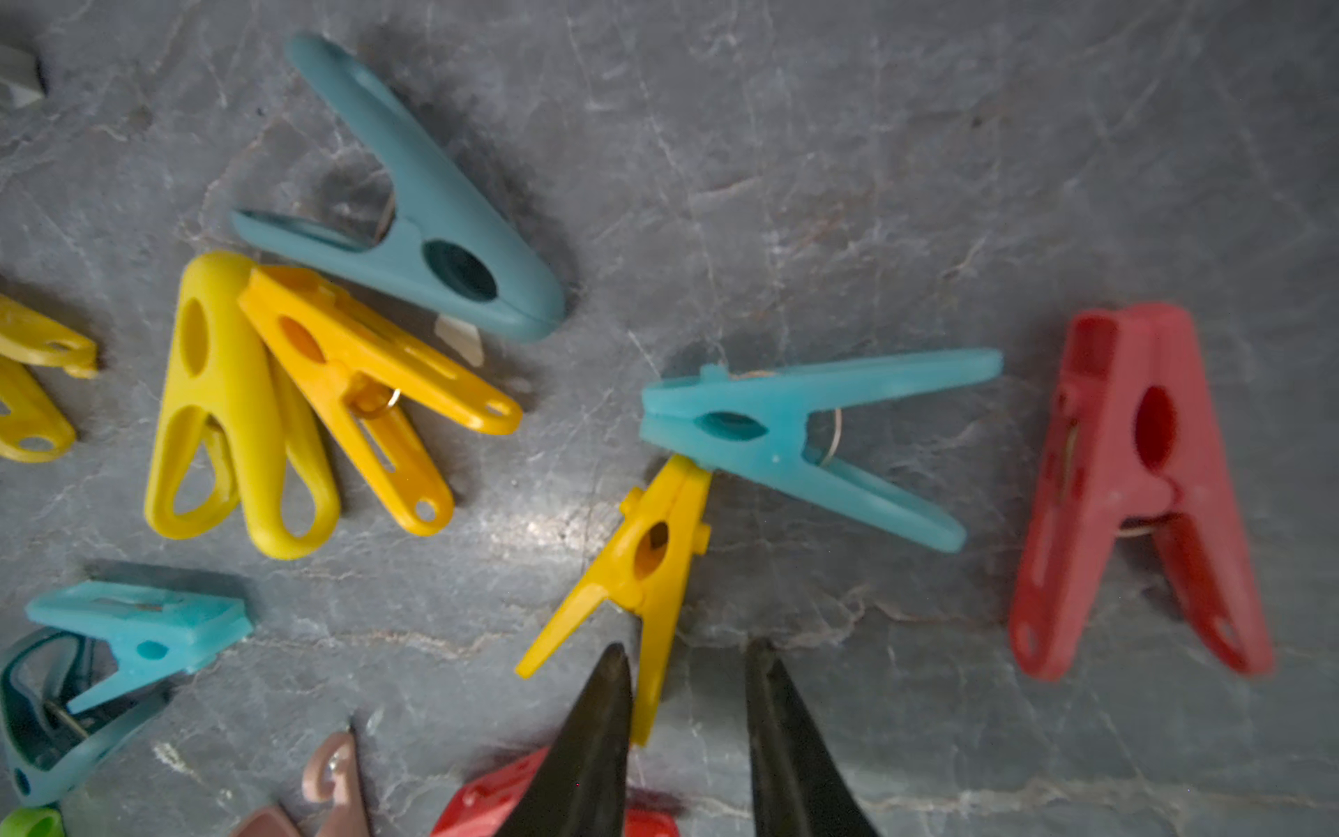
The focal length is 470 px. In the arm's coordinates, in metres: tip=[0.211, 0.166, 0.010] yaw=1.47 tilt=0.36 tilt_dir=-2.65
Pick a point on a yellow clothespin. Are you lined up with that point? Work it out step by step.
Yellow clothespin: pixel (653, 552)
Spot straight below the gripper: (684, 665)
Gap right in the picture ≈ -0.006 m
Gap up in the picture ≈ 0.026 m
Picture right, in the arm's axes = (cos(yaw), sin(yaw)) = (cos(1.47), sin(1.47)) = (0.101, 0.995)
Picture up, in the arm's axes = (-sin(yaw), cos(yaw)) = (-0.995, 0.101)
Move = gap right * picture right + gap up * picture up = -0.006 * (0.101, 0.995) + 0.026 * (-0.995, 0.101) = (-0.026, -0.003) m
Target = tip + move = (0.211, 0.166) + (-0.026, -0.003) = (0.185, 0.163) m
Length of the move = sqrt((-0.026)^2 + (-0.003)^2) = 0.026 m
Lined up (within 0.02 m)? 0.026 >= 0.02, so no
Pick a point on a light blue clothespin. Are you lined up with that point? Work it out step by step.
Light blue clothespin: pixel (790, 434)
Spot straight below the gripper: (684, 665)
Gap right in the picture ≈ 0.018 m
Gap up in the picture ≈ 0.049 m
Picture right, in the arm's axes = (cos(yaw), sin(yaw)) = (cos(1.47), sin(1.47)) = (0.101, 0.995)
Picture up, in the arm's axes = (-sin(yaw), cos(yaw)) = (-0.995, 0.101)
Move = gap right * picture right + gap up * picture up = 0.018 * (0.101, 0.995) + 0.049 * (-0.995, 0.101) = (-0.047, 0.023) m
Target = tip + move = (0.211, 0.166) + (-0.047, 0.023) = (0.164, 0.189) m
Length of the move = sqrt((-0.047)^2 + 0.023^2) = 0.052 m
Lined up (within 0.02 m)? 0.052 >= 0.02, so no
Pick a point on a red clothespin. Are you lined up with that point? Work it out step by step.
Red clothespin: pixel (1137, 492)
Spot straight below the gripper: (684, 665)
Gap right in the picture ≈ 0.067 m
Gap up in the picture ≈ 0.043 m
Picture right, in the arm's axes = (cos(yaw), sin(yaw)) = (cos(1.47), sin(1.47)) = (0.101, 0.995)
Picture up, in the arm's axes = (-sin(yaw), cos(yaw)) = (-0.995, 0.101)
Move = gap right * picture right + gap up * picture up = 0.067 * (0.101, 0.995) + 0.043 * (-0.995, 0.101) = (-0.036, 0.071) m
Target = tip + move = (0.211, 0.166) + (-0.036, 0.071) = (0.175, 0.237) m
Length of the move = sqrt((-0.036)^2 + 0.071^2) = 0.080 m
Lined up (within 0.02 m)? 0.080 >= 0.02, so no
